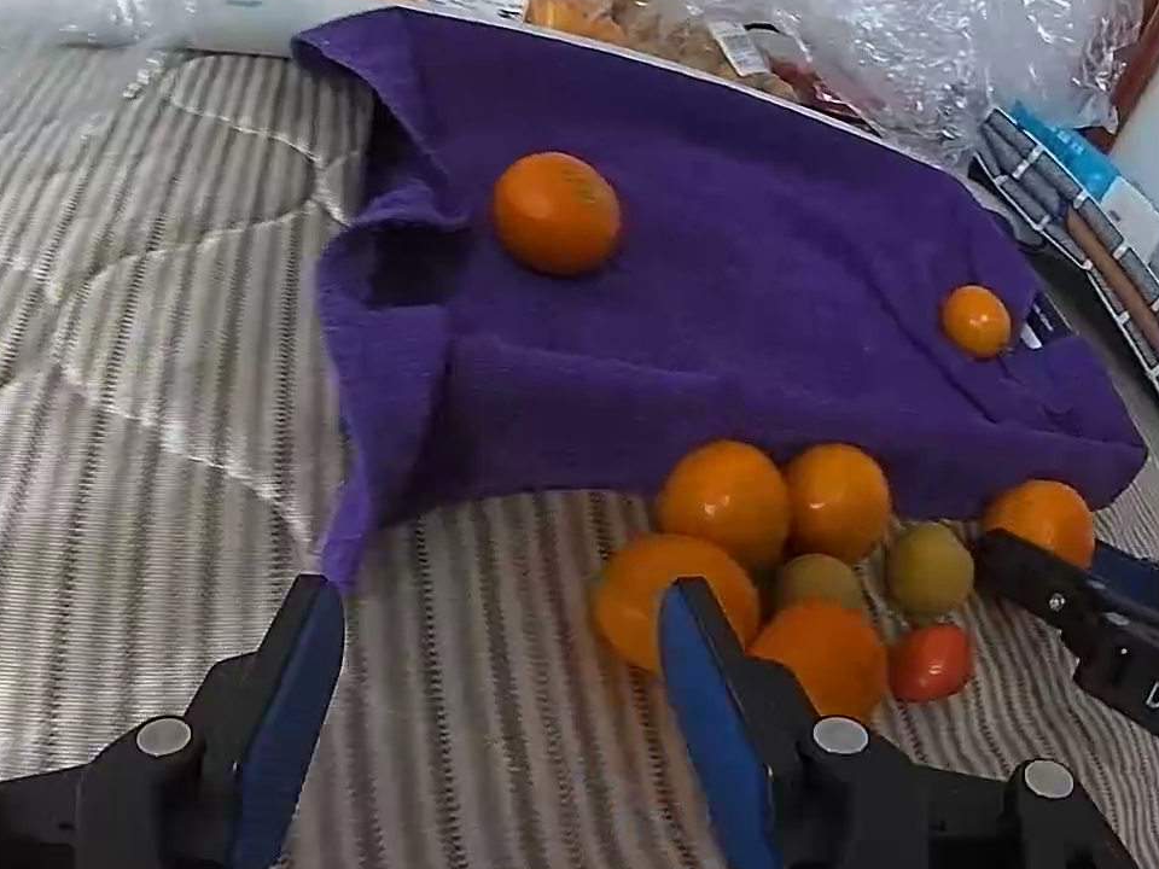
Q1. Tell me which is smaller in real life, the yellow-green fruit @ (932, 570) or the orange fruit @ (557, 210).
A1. The yellow-green fruit.

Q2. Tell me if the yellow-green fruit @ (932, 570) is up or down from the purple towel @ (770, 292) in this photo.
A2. Down.

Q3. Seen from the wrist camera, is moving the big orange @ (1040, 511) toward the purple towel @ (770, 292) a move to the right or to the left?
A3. Left.

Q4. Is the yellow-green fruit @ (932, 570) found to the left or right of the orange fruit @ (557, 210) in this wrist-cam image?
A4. Right.

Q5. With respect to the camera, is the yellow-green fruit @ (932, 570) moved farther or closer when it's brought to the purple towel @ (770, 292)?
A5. Farther.

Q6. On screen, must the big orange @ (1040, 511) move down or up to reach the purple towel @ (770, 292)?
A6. Up.

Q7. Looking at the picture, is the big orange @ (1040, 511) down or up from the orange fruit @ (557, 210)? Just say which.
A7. Down.

